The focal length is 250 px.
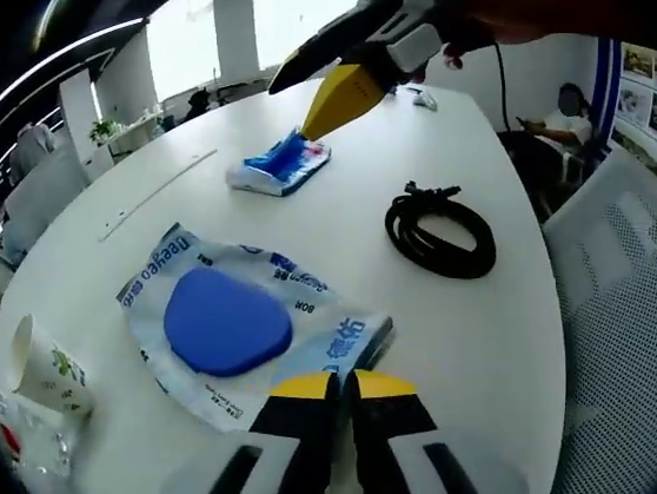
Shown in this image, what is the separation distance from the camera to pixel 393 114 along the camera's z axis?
0.57 meters

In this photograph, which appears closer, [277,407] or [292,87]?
[277,407]

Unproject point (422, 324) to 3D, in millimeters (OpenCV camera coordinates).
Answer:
(64, 52, 155)

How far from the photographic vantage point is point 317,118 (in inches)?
3.96

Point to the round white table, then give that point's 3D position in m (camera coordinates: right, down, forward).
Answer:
(499,295), at (0.139, 0.036, 0.165)

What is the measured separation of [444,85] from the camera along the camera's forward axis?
167.1 cm

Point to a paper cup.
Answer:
[46,362]

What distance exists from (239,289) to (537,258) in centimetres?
28.1

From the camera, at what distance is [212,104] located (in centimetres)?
229.1

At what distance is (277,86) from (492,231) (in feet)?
0.85

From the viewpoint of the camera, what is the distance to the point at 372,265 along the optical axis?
19.7cm

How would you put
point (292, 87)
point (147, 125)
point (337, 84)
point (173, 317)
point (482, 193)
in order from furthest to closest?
1. point (147, 125)
2. point (292, 87)
3. point (482, 193)
4. point (173, 317)
5. point (337, 84)

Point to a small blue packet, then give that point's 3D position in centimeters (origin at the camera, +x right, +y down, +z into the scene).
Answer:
[277, 164], at (-6.6, -10.8, 30.8)

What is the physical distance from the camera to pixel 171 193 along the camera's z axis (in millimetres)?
335

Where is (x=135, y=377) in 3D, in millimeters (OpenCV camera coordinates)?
(-150, 96, 129)

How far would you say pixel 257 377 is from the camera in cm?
12.9

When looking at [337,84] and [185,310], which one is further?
[185,310]

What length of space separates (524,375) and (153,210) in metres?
0.46

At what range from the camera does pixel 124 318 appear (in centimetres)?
16.8

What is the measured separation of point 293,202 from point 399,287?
0.502ft

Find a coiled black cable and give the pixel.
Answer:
(440,228)
